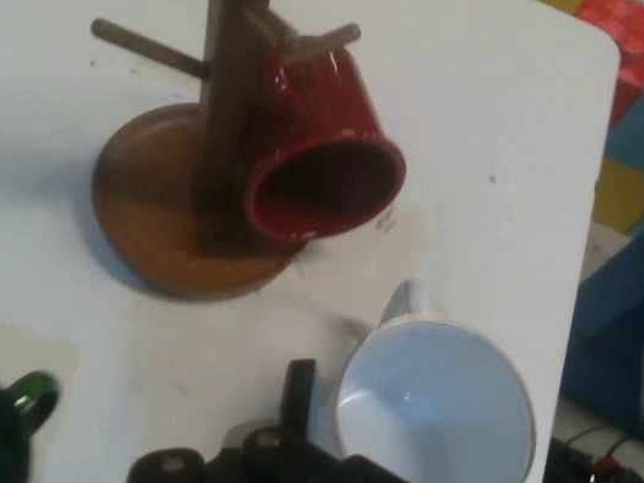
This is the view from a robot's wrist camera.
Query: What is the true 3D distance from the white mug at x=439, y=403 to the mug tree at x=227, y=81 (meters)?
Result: 0.223
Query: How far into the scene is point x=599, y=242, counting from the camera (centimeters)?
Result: 134.7
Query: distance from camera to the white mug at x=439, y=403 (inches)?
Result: 17.2
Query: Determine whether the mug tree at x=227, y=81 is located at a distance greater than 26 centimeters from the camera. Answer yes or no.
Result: Yes.
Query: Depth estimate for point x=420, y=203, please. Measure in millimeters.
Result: 561
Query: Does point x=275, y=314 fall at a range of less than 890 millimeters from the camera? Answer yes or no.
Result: Yes.
